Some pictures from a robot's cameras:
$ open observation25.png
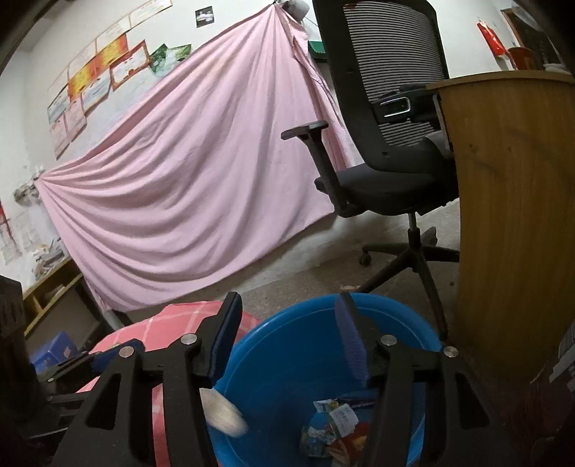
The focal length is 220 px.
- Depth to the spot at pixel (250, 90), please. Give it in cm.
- 82.1cm.
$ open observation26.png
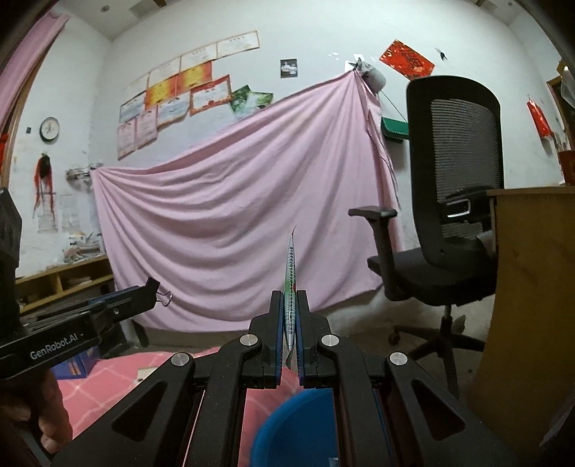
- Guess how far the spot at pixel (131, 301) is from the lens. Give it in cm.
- 11.8cm.
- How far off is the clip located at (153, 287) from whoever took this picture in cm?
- 14.0cm.
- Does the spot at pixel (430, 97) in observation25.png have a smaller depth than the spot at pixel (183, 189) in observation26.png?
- Yes.
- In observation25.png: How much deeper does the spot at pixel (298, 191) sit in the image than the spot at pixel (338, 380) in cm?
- 66.5cm.
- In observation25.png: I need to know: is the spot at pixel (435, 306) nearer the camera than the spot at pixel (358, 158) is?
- Yes.
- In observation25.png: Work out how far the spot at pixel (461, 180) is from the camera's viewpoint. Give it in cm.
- 33.6cm.
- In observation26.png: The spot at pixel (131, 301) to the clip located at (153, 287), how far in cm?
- 2.3cm.
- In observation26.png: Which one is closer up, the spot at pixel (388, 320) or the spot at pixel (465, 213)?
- The spot at pixel (465, 213).
